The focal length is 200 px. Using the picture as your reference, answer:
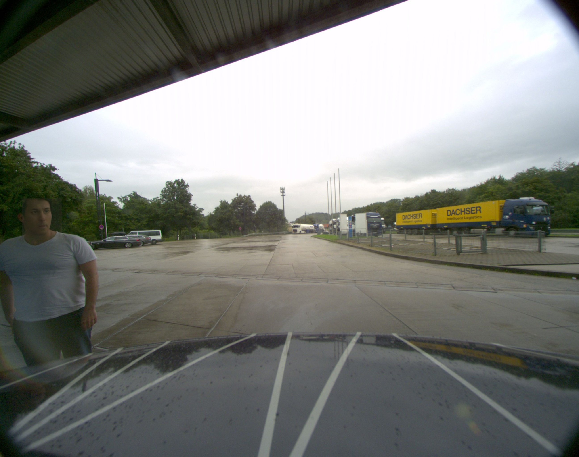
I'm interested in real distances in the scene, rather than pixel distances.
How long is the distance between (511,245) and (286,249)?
42.7ft

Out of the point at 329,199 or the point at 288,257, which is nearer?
the point at 288,257

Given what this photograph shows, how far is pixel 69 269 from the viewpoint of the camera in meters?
1.52

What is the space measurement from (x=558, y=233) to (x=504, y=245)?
877 inches

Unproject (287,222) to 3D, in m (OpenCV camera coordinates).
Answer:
(-0.99, -2.83, 69.92)

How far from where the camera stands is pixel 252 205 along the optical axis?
58.4m

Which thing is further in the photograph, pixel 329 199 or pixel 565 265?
pixel 329 199

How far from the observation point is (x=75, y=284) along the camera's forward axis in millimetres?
1571

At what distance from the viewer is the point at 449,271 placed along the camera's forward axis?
719cm

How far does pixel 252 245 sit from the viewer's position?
21.6m

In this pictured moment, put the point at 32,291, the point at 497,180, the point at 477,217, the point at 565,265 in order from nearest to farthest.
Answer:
the point at 32,291 → the point at 565,265 → the point at 477,217 → the point at 497,180

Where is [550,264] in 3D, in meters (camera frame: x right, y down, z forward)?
(9.00, 1.17, 7.03)

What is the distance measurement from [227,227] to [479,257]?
54.3m

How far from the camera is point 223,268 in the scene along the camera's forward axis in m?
8.85

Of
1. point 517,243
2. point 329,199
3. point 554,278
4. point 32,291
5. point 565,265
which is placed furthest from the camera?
point 329,199

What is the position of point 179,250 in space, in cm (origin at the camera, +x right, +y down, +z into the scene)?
(-986, 178, 1808)

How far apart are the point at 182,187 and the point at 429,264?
4810cm

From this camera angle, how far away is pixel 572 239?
56.8 feet

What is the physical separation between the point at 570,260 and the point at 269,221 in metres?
59.1

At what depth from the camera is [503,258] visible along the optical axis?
27.0 feet

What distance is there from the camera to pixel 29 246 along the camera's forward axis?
4.80 feet

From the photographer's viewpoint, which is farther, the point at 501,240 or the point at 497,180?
the point at 497,180

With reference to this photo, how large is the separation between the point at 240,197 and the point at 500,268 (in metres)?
59.0
